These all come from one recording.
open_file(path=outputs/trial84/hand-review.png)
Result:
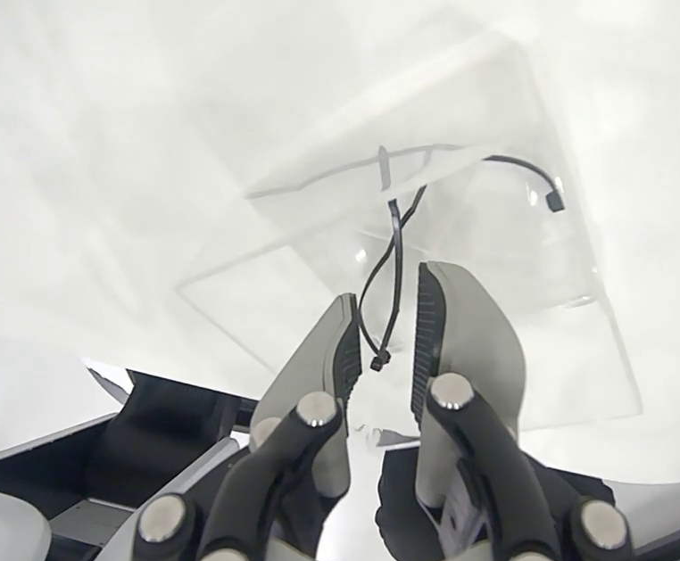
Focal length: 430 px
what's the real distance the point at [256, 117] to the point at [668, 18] 3.7 inches.
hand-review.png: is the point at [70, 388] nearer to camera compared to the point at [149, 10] No.
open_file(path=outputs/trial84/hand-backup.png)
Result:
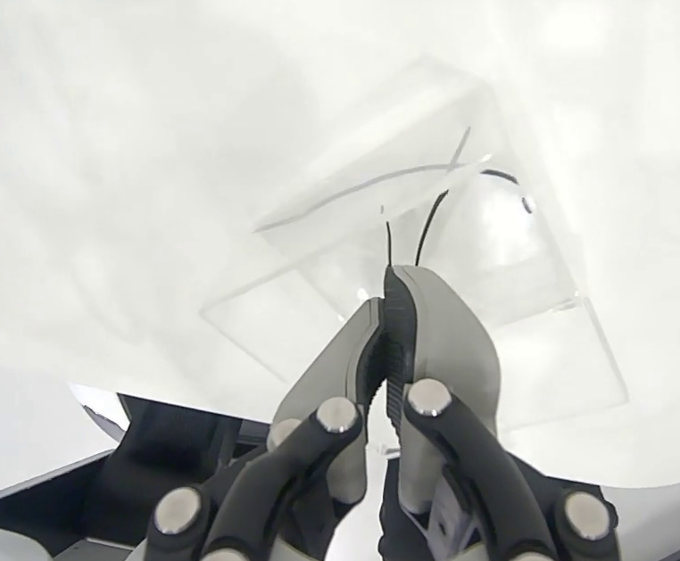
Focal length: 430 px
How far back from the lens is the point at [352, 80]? 4.4 inches.
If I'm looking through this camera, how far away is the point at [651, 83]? 3.9 inches.
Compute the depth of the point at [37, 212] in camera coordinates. 6.4 inches.
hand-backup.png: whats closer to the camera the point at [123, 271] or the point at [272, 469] The point at [272, 469].
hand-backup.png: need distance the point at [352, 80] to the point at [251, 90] 1.1 inches.
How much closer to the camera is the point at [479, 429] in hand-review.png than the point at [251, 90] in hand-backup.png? 1.9 inches.
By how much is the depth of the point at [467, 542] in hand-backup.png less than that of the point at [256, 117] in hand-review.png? 1.9 inches.
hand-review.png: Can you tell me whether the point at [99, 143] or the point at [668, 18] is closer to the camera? The point at [668, 18].
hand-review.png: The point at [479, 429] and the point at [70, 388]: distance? 73.6 inches.
